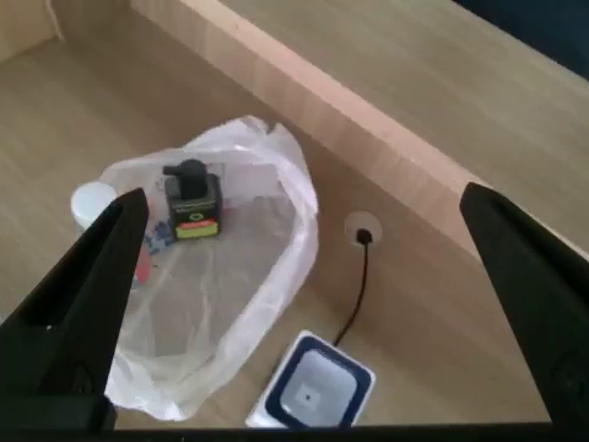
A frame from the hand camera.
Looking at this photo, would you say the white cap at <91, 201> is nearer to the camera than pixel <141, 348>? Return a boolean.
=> true
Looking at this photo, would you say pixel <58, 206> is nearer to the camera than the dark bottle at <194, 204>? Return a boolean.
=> false
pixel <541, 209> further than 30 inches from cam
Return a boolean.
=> false
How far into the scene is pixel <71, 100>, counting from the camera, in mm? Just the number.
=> 585
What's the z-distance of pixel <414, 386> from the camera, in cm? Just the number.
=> 49.4
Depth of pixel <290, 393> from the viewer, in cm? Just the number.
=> 41.9
